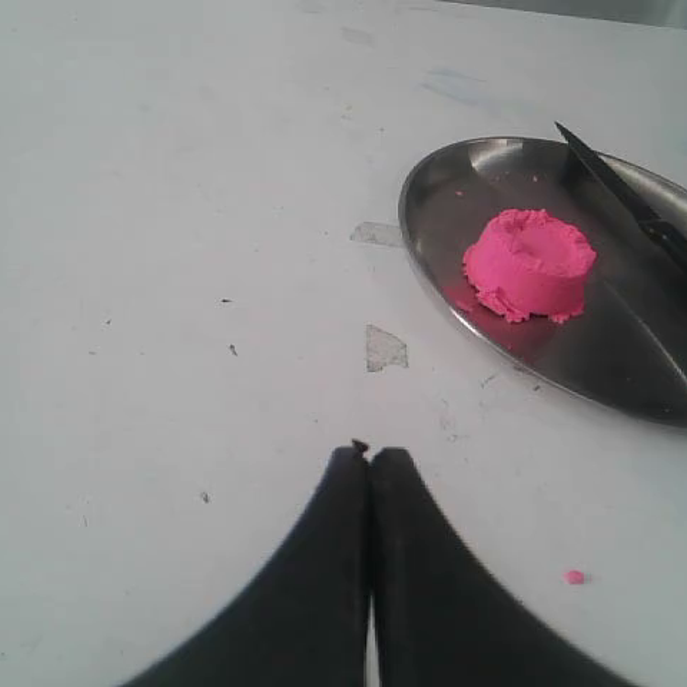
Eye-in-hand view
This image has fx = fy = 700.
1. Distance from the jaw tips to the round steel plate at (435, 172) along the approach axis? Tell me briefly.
Roughly 35.9 cm ahead of the tips.
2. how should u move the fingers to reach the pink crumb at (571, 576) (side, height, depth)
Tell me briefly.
Should be 7.8 cm right, 11.8 cm down and 11.8 cm forward.
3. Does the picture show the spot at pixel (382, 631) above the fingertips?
No.
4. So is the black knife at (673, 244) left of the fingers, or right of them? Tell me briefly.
Right!
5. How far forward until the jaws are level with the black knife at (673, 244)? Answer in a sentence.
I'd say 30.5 cm.
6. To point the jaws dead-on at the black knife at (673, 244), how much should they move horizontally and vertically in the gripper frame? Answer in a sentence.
Aligning the claw with the black knife at (673, 244) in gripper coordinates takes 18.2 cm right and 3.8 cm down.
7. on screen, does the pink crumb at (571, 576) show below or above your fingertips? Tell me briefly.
The pink crumb at (571, 576) appears below the fingertips in the photo.
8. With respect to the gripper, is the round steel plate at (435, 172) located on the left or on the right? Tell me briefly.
Right, judging by the image.
